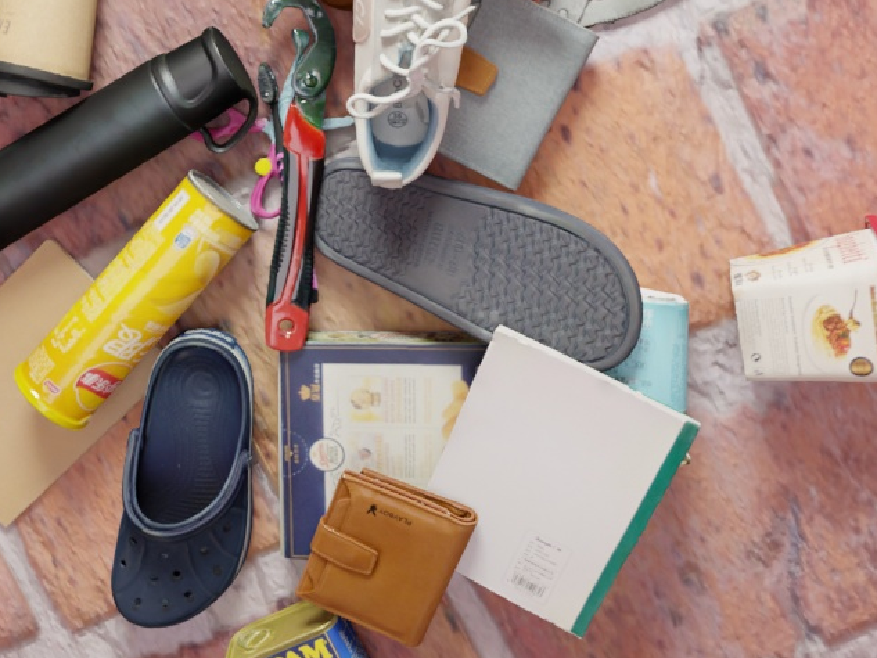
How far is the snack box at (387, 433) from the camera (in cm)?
99.6
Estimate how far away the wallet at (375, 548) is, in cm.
95.9
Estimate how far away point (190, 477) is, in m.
0.947
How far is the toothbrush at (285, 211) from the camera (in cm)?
97.0
